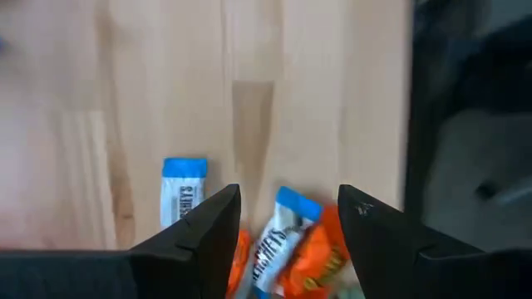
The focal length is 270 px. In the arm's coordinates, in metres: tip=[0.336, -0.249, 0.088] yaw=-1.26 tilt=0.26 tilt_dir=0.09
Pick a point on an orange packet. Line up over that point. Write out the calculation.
Orange packet: pixel (320, 258)
Where the gripper would land: (274, 164)
Offset right in the image: about 0.031 m
Offset up in the image: about -0.067 m
Image right, in the arm's axes = (cos(yaw), sin(yaw)) = (cos(-1.26), sin(-1.26)) = (0.306, -0.952)
Image up, in the arm's axes = (-sin(yaw), cos(yaw)) = (0.952, 0.306)
Move = offset right * image right + offset up * image up = 0.031 * (0.306, -0.952) + (-0.067) * (0.952, 0.306) = (-0.054, -0.050) m
New position = tip + move = (0.336, -0.249) + (-0.054, -0.050) = (0.282, -0.299) m
Distance to move = sqrt((-0.054)^2 + (-0.050)^2) = 0.074 m
Lined up before moving (within 0.02 m)? 0.074 >= 0.02, so no
